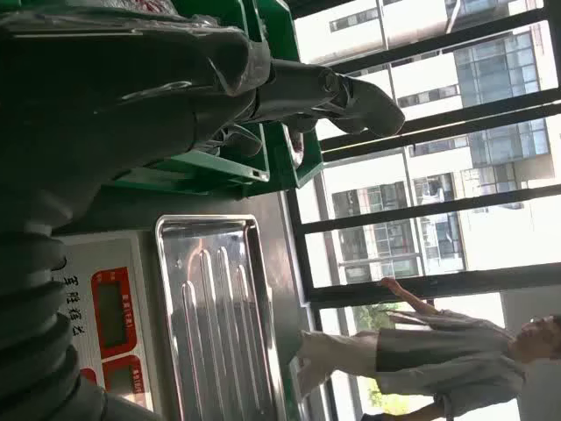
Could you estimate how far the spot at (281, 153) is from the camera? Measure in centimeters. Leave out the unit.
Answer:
58.0
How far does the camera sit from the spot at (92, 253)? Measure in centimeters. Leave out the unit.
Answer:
27.9
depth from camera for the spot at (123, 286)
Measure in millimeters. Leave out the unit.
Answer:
290
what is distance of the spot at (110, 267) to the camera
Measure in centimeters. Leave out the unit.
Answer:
28.6
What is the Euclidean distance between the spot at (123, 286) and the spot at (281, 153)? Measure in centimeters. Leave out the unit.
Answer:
34.6
